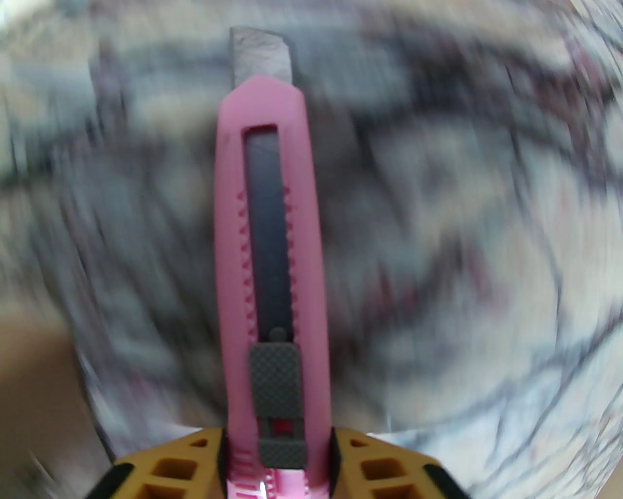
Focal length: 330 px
> Please report the distance between the lens and the surface at [153, 16]. [meters] A rough figure will do.
0.09
> How far away from the viewer does the surface at [284, 125] sit, in meters? A rough figure will do.
0.08
> Estimate how far from the lens the pink utility knife at [270, 219] is. [meters] A rough figure will do.
0.08
> From the camera, how far is the surface at [205, 132], in meters? A rough figure will do.
0.09
